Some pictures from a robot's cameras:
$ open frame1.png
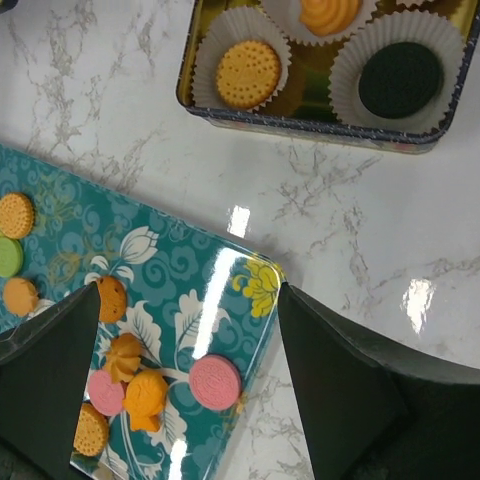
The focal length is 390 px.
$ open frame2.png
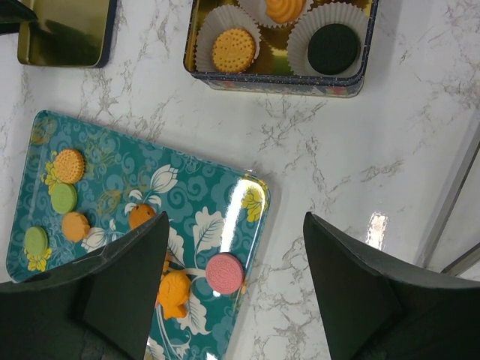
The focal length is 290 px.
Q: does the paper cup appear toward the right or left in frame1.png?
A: Right
